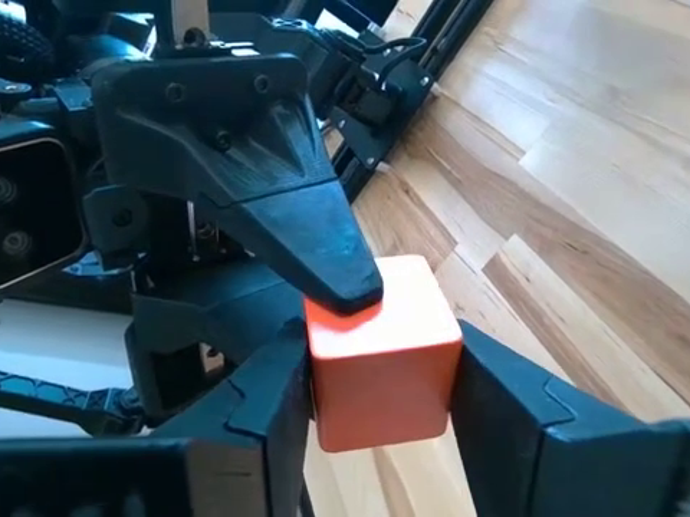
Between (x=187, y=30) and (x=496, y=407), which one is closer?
(x=496, y=407)

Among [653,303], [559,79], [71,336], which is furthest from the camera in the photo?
[71,336]

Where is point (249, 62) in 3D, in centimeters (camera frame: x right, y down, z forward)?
(-2.5, -5.2, 12.2)

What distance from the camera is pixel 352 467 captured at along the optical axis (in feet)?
1.570

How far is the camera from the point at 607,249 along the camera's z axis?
33.8 centimetres

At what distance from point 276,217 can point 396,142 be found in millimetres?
490

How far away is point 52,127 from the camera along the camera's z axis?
0.433 feet

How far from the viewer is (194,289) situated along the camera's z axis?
0.485 feet

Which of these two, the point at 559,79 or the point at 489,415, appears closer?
the point at 489,415

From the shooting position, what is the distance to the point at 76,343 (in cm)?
266.6

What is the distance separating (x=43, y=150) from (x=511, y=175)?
1.242 feet

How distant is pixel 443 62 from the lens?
0.529m

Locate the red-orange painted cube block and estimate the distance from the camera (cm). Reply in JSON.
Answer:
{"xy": [383, 352], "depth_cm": 8.7}

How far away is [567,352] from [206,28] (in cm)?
32.0

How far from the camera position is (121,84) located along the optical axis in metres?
0.109

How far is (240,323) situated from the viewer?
0.134m

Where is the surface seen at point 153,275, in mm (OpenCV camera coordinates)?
(-65, 6, 154)

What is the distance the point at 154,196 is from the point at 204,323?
0.043 meters
